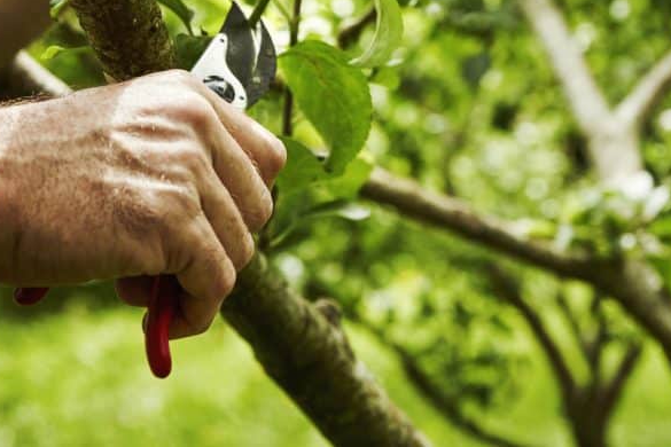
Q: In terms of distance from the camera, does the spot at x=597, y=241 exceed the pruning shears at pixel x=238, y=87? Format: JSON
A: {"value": true}
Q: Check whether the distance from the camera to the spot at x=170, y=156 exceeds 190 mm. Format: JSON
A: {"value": true}
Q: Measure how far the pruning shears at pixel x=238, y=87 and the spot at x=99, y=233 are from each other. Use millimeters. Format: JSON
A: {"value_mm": 92}
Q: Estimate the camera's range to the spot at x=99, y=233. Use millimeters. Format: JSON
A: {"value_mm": 453}
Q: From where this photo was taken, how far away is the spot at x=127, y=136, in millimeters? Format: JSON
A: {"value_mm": 463}
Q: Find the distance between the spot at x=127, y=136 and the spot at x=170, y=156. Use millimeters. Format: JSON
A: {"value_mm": 14}
